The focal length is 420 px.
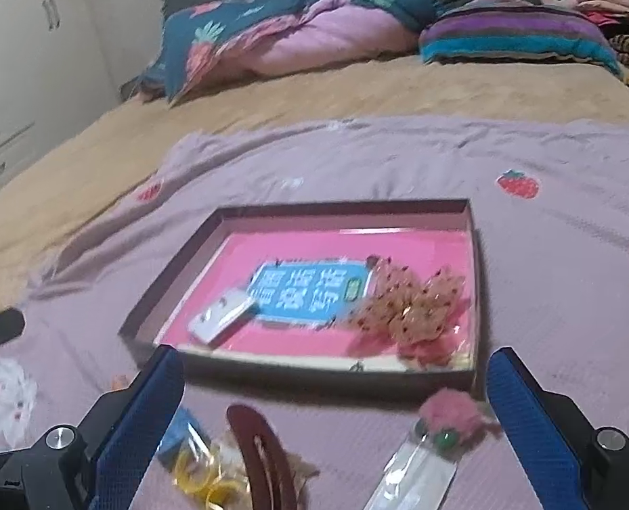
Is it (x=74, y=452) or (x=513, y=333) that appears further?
(x=513, y=333)

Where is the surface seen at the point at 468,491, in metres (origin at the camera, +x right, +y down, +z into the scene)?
(0.093, 0.148, 0.216)

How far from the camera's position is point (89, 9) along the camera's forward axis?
228.3 cm

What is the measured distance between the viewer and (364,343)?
33.8 centimetres

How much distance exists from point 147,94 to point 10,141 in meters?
1.15

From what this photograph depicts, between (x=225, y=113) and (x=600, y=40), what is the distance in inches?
45.64

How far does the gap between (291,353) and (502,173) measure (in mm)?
374

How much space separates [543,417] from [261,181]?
57.3cm

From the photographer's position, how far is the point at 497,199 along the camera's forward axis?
0.47 metres

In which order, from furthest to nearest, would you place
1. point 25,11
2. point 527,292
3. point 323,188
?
point 25,11 > point 323,188 > point 527,292

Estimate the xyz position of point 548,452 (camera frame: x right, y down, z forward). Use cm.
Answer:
(5.1, 4.5, 7.4)

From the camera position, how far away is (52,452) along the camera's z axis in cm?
6.7

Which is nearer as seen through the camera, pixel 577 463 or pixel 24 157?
pixel 577 463

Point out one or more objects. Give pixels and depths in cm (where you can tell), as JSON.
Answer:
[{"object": "pink pompom ornament", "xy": [451, 414], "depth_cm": 24.0}, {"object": "maroon hair clip", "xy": [268, 488], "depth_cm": 21.6}, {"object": "clear plastic sleeve", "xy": [405, 495]}]

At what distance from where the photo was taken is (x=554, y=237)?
385 mm

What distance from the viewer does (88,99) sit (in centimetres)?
243.4

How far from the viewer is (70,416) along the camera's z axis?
32.1 cm

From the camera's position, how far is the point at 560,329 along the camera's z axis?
294mm
